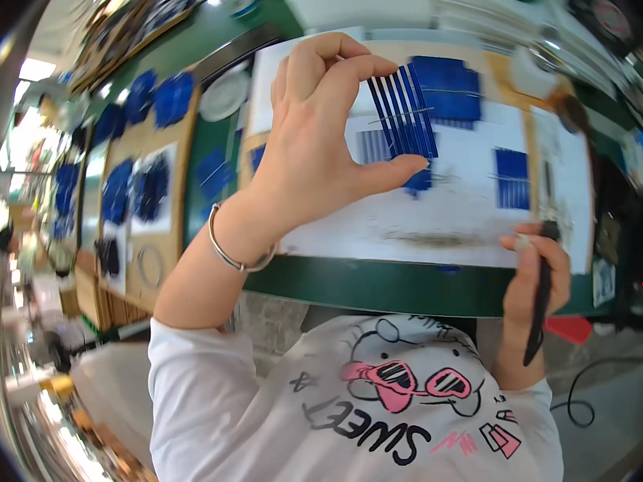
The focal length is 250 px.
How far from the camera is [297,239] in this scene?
28.7cm

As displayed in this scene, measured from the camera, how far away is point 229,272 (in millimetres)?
188

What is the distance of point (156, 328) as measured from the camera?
0.211 meters

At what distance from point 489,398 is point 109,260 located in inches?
29.02

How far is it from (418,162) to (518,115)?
0.653ft

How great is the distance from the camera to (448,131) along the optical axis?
0.743 ft

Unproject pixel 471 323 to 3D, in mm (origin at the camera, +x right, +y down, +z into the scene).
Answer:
(261, 145, 358)

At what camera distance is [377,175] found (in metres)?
0.150

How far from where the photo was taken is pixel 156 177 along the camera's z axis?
0.357 metres

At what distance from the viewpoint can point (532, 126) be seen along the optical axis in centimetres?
19.3

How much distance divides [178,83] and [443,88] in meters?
0.449

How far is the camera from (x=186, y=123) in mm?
351

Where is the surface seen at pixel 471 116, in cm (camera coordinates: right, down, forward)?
(16.5, -14.0, 21.2)

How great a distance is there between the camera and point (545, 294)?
0.147 meters

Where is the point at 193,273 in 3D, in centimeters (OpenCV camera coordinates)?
(-11.0, 2.8, 19.1)
